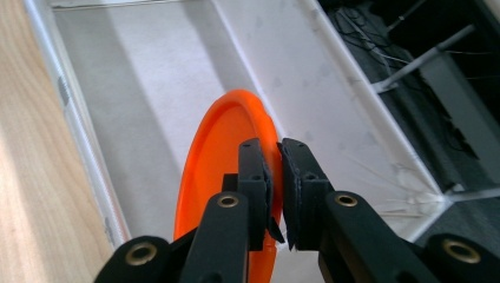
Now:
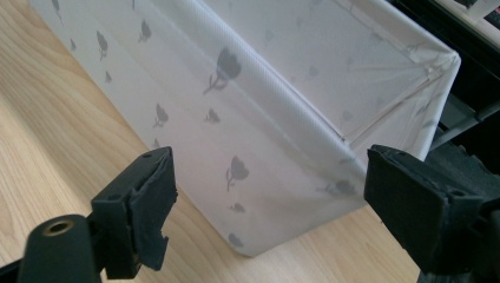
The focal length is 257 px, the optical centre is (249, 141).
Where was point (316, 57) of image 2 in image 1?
[313, 124]
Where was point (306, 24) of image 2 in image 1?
[310, 89]
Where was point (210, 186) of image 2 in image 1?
hidden
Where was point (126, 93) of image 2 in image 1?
hidden
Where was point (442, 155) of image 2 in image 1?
[480, 206]
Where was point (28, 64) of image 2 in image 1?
[28, 79]
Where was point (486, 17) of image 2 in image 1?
out of view
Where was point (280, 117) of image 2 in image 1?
out of view
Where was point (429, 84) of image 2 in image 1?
[402, 217]
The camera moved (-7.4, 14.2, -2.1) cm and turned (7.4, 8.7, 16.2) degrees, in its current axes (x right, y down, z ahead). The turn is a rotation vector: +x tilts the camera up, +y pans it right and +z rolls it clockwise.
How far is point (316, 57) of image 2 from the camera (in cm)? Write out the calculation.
Same point in image 1: (313, 124)
Lens distortion: small
With the camera's turn undone = (313, 124) rotated by (-7.4, -8.7, -16.2) degrees = (271, 146)
Parallax in y = 146 - 57 = 89 px
Pixels from centre = 146 - 141 = 5 px
Depth = (focal length × move down - pixels from centre × move ahead) / parallax = (257 × 14.2 - 5 × (-2.1)) / 89 = (3649.4 - (-10.5)) / 89 = 3659.9 / 89 = 41.1 cm
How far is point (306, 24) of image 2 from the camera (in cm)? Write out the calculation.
Same point in image 1: (310, 89)
Lens distortion: small
With the camera's turn undone = (310, 89) rotated by (-7.4, -8.7, -16.2) degrees = (258, 114)
Parallax in y = 114 - 24 = 90 px
Pixels from centre = 114 - 141 = -27 px
Depth = (focal length × move down - pixels from centre × move ahead) / parallax = (257 × 14.2 - (-27) × (-2.1)) / 90 = (3649.4 - 56.7) / 90 = 3592.7 / 90 = 39.9 cm
